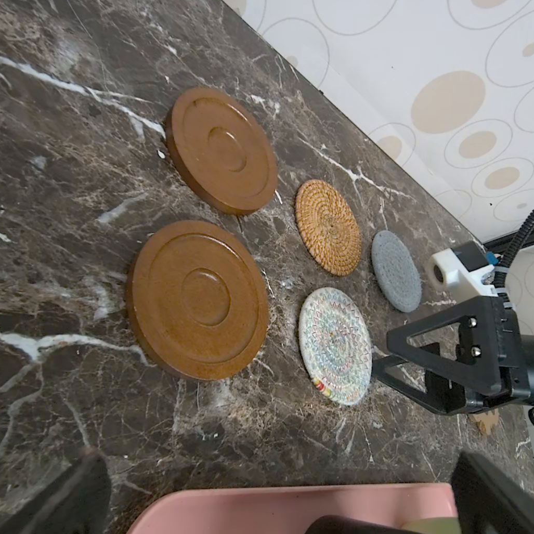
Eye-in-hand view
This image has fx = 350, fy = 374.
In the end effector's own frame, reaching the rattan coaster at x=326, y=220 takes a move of 53 mm to the right, 34 mm down and 310 mm forward.
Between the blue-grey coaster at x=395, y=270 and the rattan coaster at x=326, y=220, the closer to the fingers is the rattan coaster.
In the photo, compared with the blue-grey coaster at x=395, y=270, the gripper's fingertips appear lower.
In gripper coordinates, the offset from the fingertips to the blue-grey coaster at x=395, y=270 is 155 mm to the right, 113 mm down and 352 mm forward.
